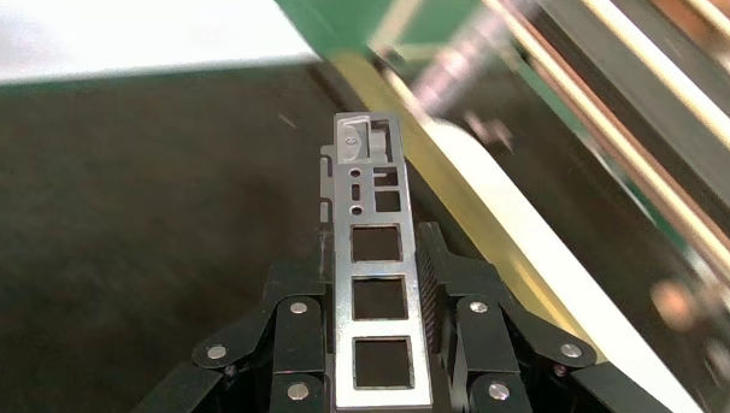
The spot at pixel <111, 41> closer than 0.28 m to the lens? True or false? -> False.
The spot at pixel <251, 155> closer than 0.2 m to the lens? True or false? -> False.
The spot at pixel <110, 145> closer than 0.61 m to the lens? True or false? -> True.
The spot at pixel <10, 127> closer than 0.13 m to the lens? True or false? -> False.
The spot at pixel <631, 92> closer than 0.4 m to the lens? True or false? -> False.
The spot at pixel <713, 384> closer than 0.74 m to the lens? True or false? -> False.
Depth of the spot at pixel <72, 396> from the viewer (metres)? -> 0.217 m.
